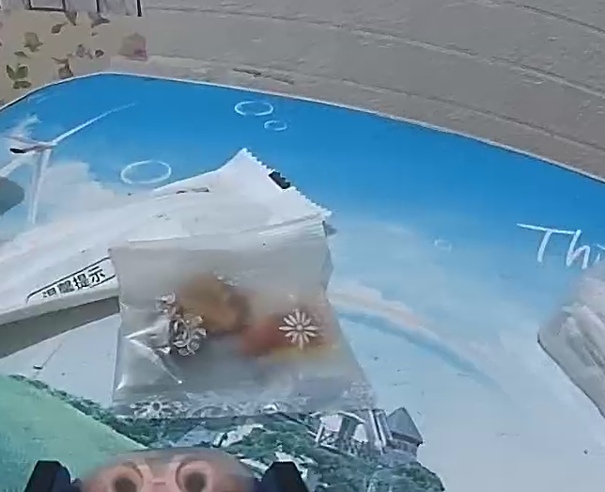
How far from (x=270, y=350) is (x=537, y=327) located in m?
0.093

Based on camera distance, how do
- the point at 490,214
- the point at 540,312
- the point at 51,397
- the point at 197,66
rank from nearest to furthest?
the point at 51,397 → the point at 540,312 → the point at 490,214 → the point at 197,66

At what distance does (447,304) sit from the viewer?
187 mm

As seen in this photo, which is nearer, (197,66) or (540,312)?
(540,312)

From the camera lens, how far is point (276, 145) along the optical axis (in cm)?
26.4

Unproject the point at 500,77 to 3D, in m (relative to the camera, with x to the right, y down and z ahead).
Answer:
(0.261, -0.217, 0.688)

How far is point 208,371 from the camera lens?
0.493ft

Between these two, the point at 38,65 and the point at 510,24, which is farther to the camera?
the point at 38,65

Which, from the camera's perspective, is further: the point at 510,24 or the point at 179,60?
the point at 179,60

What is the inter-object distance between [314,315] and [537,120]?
645 mm

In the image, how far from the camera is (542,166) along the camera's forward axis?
277mm

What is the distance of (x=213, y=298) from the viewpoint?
0.162 metres

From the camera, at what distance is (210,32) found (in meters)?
0.786

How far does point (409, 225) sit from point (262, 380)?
97mm

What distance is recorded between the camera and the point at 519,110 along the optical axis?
27.70 inches

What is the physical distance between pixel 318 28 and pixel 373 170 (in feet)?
1.798

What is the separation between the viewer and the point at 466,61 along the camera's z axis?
69.3 cm

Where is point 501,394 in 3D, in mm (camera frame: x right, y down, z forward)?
(60, 41, 158)

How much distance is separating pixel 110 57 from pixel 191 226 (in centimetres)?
78.8

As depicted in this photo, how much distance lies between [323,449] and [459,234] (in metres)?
0.113

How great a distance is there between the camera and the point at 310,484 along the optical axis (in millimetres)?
130

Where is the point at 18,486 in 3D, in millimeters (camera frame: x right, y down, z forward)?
(-67, 58, 118)

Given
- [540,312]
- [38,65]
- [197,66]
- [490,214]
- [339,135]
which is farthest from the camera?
[38,65]
